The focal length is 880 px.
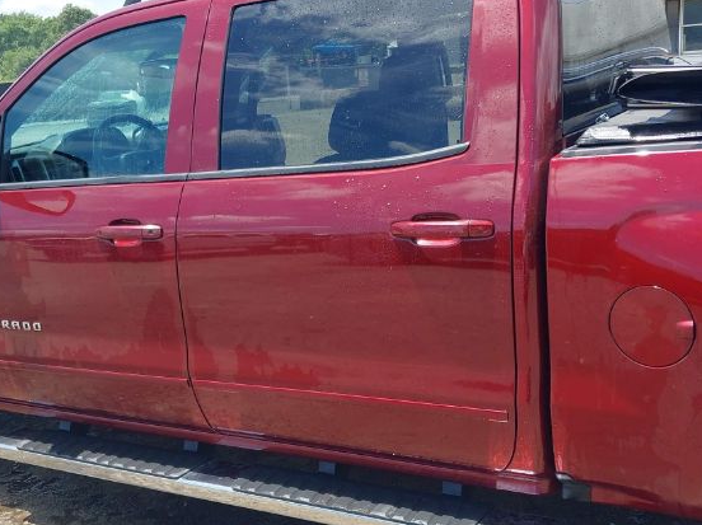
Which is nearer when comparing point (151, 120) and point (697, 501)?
point (697, 501)

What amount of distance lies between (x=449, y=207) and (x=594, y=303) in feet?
1.57

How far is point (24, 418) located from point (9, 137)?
182 centimetres

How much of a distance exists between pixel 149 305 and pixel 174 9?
1077 mm

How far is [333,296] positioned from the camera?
2.74 m

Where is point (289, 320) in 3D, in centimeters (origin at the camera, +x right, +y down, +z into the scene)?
(-20, 19, 285)

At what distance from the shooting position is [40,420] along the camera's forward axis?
4394 mm

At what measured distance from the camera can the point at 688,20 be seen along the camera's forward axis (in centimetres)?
2259

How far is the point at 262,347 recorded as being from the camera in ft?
9.61

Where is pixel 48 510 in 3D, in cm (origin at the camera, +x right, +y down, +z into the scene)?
(-136, 112, 397)

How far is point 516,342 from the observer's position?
2481 millimetres

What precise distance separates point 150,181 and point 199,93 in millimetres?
354

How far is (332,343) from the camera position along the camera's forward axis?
2.79 metres

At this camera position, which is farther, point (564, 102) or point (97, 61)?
point (97, 61)

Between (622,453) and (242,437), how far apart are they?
4.43 ft

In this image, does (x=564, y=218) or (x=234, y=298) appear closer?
(x=564, y=218)

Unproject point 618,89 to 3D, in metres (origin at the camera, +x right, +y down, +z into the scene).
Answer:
(0.75, -0.49, 2.50)

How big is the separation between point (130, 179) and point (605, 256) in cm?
172

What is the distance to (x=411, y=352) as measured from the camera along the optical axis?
105 inches

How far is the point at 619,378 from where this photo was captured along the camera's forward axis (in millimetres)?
2373

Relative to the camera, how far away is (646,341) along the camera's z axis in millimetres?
2311
